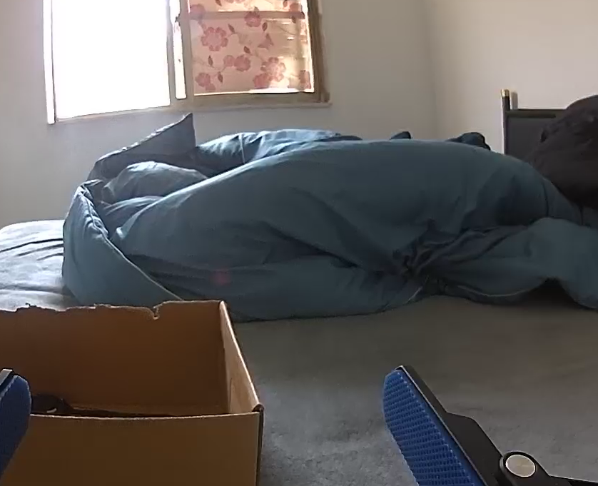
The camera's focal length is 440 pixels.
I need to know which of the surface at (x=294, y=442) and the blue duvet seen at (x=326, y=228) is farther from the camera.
blue duvet seen at (x=326, y=228)
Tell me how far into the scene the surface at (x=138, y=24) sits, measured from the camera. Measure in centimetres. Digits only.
187.9
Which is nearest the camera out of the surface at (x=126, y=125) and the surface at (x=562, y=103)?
surface at (x=562, y=103)
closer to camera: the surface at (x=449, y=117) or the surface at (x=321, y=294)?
surface at (x=321, y=294)
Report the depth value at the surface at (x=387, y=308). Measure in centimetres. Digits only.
75.1
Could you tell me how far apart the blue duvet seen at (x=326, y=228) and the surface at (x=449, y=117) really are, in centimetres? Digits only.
179.2
